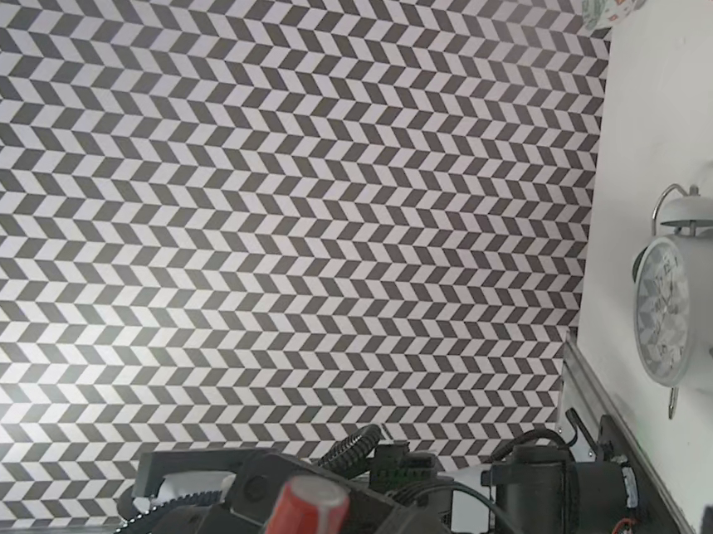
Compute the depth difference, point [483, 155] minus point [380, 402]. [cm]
-10.8 cm
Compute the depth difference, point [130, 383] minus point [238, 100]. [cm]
10.7 cm
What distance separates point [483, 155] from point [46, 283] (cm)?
51.5 cm
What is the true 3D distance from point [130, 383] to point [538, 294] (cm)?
51.2 cm
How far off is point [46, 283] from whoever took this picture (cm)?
77.4 cm
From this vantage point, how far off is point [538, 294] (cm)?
74.0 cm
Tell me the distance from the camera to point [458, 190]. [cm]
70.8 cm
